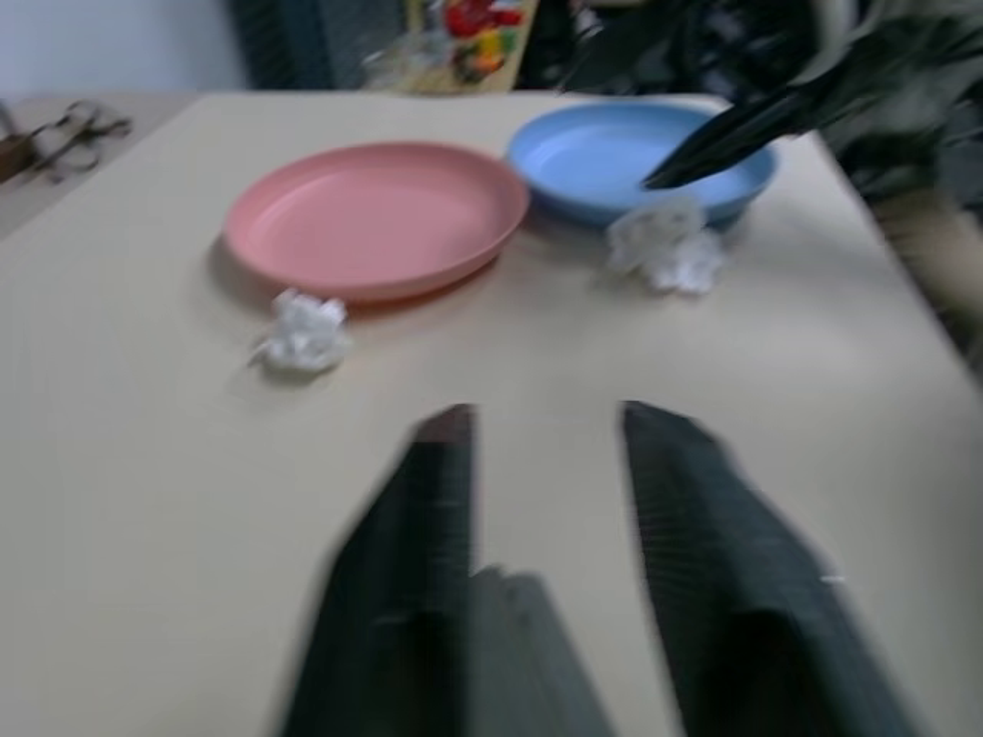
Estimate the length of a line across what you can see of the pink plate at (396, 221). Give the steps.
True span ≈ 18.3 cm
Endpoints: (228, 221), (519, 221)
Span in pixels = 519 − 228 = 291 px
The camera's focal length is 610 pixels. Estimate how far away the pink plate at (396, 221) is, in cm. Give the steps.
Depth = focal length × true span ÷ span in pixels = 610 × 18.3 ÷ 291 = 38.4 cm
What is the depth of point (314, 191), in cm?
43.6
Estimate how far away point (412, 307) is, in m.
0.340
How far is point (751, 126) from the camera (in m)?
0.291
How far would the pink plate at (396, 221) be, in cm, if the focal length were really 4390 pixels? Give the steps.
Depth = focal length × true span ÷ span in pixels = 4390 × 18.3 ÷ 291 = 276.1 cm
